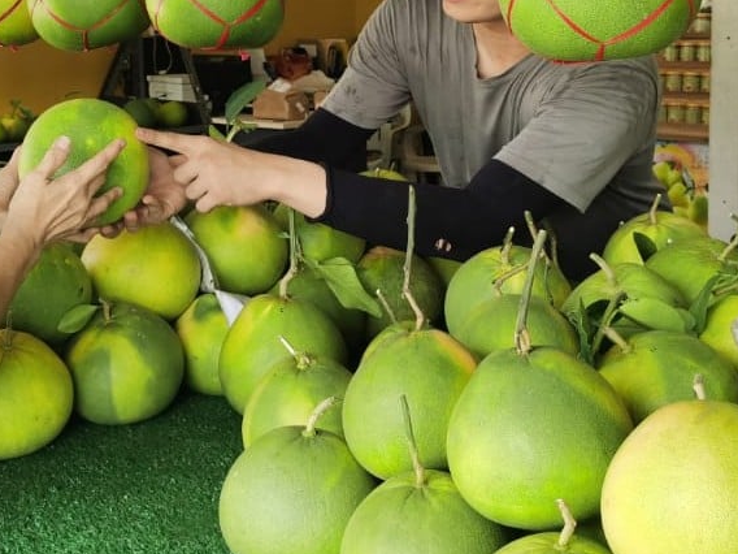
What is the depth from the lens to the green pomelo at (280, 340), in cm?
135.3
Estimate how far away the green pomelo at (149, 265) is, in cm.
156.2
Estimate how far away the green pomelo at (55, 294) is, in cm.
145.9
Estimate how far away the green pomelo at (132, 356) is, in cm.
143.2
